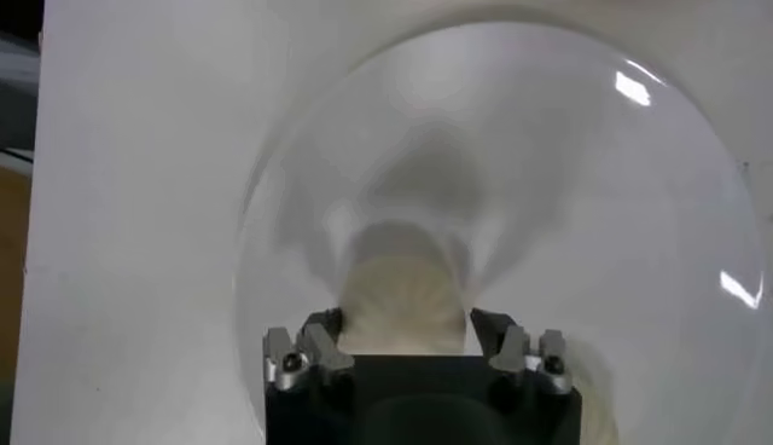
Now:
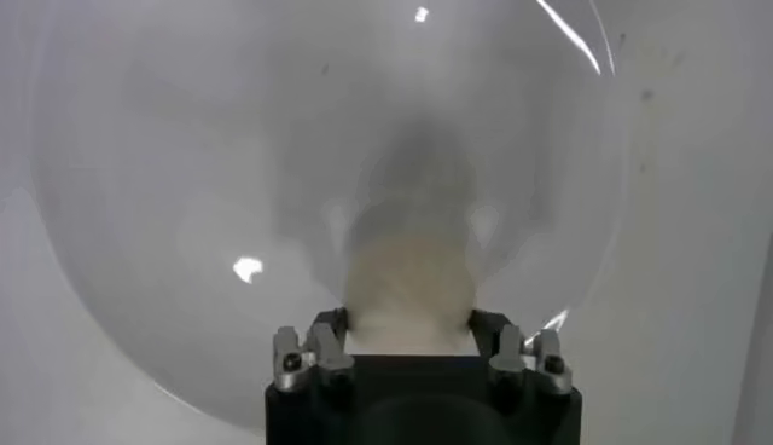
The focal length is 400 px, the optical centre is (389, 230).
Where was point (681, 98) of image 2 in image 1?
out of view
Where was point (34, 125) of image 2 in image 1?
[224, 274]
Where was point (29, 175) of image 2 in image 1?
[218, 316]
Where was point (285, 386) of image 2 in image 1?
on the gripper
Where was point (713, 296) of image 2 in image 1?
out of view
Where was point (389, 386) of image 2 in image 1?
on the gripper
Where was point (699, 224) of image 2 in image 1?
out of view
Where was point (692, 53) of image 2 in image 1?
out of view
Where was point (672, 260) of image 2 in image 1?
out of view
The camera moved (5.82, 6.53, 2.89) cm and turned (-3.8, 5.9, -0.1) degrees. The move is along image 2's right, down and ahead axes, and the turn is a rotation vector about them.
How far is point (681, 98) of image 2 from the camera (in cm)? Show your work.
In image 1: out of view, so can't triangulate
Estimated depth ~ 25.7 cm
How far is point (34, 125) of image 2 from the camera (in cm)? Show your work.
In image 1: (224, 274)
Lens distortion: small
Corrected for the turn = (224, 274) rotated by (3.8, -5.9, 0.1) degrees = (174, 248)
Parallax in x = 174 - 34 = 140 px
Pixels from centre = 174 - 389 = -215 px
Depth = (focal length * move right - pixels from centre * move ahead) / parallax = (400 * 5.82 - (-215) * 2.89) / 140 = (2328 - (-621.35)) / 140 = 2949.35 / 140 = 21.1 cm
